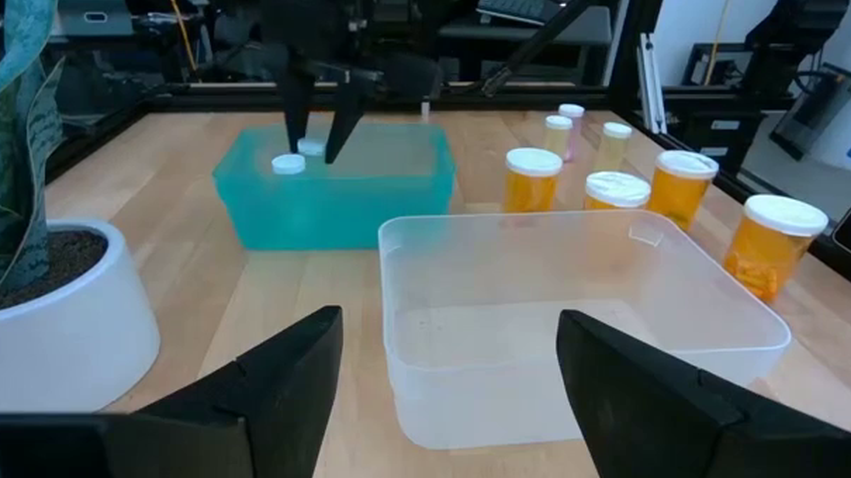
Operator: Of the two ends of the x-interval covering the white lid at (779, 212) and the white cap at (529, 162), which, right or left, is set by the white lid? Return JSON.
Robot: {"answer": "right"}
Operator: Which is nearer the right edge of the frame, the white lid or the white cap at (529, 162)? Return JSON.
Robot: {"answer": "the white lid"}
